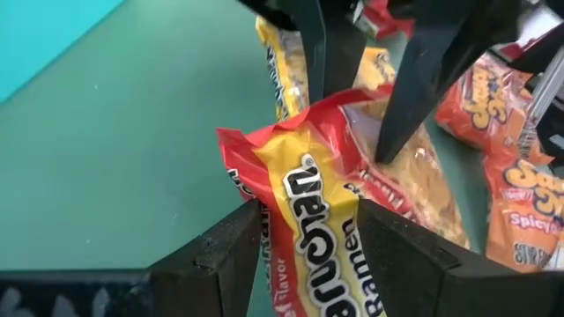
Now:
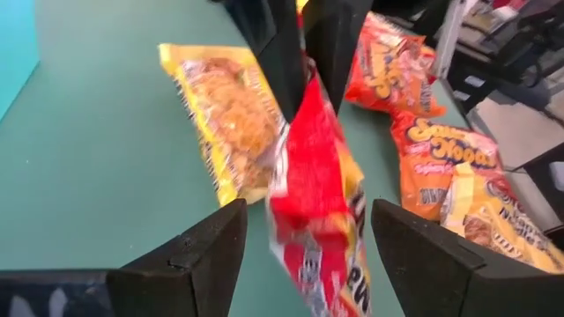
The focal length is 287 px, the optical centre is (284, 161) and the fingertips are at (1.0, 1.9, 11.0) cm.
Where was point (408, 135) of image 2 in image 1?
[506, 176]
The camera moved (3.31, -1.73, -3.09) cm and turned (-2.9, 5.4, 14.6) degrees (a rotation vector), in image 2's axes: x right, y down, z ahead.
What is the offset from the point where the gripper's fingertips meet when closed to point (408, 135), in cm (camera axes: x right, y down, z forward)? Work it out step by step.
Match in image 1: (506, 176)
Lens distortion: small
With the camera's turn undone = (506, 176) rotated by (2.9, -5.4, -14.6) degrees = (462, 111)
Parallax in x = 462 - 408 = 54 px
Pixels from centre = 462 - 284 = 178 px
Depth = (focal length * move right - pixels from centre * move ahead) / parallax = (287 * 3.31 - 178 * (-3.09)) / 54 = (949.97 - (-550.02)) / 54 = 1499.99 / 54 = 27.8 cm
Right of the camera = (x - centre x) * depth / focal length = (408 - 284) * 27.8 / 287 = 12.0 cm
Down from the camera = (y - centre y) * depth / focal length = (135 - 161) * 27.8 / 287 = -2.5 cm
From the fingertips = (right, down, depth) - fingertips = (12.0, -2.5, 27.8) - (1.0, 1.9, 11.0) = (11.0, -4.4, 16.8) cm
If I closed now, would that point be between the fingertips? no
